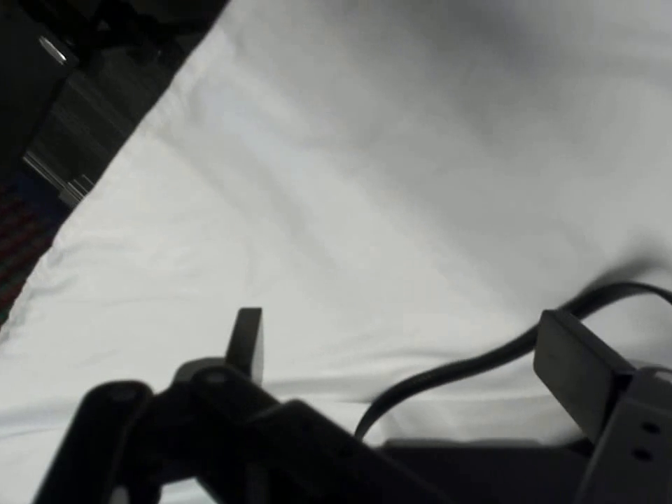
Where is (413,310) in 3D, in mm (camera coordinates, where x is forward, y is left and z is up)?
(344, -51, -39)

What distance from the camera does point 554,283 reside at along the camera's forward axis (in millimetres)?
316

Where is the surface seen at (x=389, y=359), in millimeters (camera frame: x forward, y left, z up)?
(366, -37, -76)

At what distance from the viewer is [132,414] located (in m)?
0.099

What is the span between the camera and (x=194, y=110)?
0.980 feet

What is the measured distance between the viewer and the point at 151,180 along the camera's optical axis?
1.077 feet

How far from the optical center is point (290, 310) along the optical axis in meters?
0.363

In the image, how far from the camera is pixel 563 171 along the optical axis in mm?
283

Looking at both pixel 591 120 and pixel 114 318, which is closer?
pixel 591 120

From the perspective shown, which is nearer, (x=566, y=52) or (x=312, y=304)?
(x=566, y=52)

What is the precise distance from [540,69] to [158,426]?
24.3 centimetres

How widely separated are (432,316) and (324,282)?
0.075 m

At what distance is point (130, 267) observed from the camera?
368 mm

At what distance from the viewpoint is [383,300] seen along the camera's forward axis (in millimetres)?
344

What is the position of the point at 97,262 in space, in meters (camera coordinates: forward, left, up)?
(0.371, 0.177, -0.008)

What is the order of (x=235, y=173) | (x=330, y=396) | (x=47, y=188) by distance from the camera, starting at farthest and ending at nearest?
(x=47, y=188) → (x=330, y=396) → (x=235, y=173)

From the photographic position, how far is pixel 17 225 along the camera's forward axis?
1183mm

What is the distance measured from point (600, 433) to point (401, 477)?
0.080 meters

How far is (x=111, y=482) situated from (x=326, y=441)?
0.036 metres

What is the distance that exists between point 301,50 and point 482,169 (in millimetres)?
118

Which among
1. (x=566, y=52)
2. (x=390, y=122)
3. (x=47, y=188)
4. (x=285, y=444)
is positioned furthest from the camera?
(x=47, y=188)

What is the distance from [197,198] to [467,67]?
0.586ft
